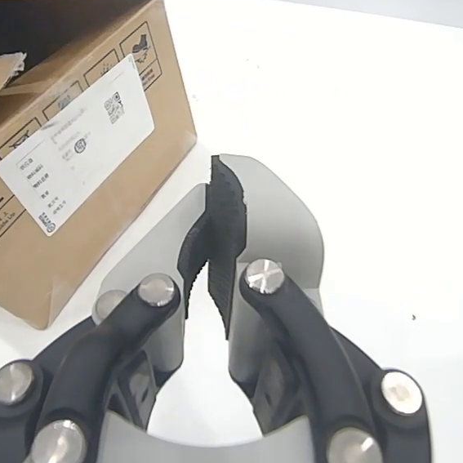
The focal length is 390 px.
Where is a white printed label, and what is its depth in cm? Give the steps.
Location: (61, 164)
Opposite edges: (21, 202), (145, 98)
Apparent span = sqrt((145 - 21)^2 + (202 - 98)^2) = 162 px
Physical span: about 11.8 cm
Distance = focal length * physical span / apparent span = 390 * 11.8 / 162 = 28.4 cm
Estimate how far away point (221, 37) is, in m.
0.54
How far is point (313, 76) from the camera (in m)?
0.46
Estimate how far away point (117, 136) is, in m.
0.30
